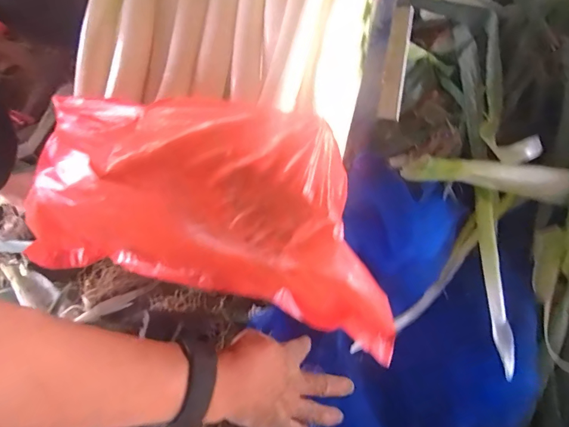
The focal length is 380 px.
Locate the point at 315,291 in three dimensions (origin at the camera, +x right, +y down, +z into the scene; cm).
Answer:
(2.3, 5.8, 28.1)

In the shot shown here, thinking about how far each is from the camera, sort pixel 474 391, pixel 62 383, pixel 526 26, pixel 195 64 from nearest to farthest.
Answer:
1. pixel 62 383
2. pixel 195 64
3. pixel 474 391
4. pixel 526 26

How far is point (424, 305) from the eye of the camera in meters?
0.503

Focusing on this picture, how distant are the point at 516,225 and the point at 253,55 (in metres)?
0.469

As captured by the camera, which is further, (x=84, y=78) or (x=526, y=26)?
(x=526, y=26)

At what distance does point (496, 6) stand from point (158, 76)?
0.681 meters

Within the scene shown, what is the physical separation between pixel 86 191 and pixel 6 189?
39.7 cm

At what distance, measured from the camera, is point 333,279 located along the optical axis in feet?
0.885

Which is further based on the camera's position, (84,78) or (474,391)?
(474,391)

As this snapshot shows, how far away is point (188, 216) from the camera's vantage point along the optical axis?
0.852 feet

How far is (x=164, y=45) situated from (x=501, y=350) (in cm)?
49.5

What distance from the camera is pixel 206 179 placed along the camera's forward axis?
253 mm

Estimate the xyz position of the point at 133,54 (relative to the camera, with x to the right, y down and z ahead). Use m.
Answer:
(-0.128, -0.135, 0.322)

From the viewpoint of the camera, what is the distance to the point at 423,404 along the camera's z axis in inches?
18.41

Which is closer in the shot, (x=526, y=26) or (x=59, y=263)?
(x=59, y=263)

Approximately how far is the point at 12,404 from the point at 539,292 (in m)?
0.575

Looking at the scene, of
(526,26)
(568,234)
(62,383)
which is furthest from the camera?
(526,26)

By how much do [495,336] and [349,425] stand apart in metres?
0.210

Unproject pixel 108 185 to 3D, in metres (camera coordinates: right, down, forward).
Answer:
(-0.121, -0.019, 0.260)

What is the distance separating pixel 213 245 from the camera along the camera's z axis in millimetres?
266

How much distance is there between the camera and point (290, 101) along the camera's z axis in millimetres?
278

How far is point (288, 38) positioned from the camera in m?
0.283

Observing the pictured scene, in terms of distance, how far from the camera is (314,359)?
46.5 cm
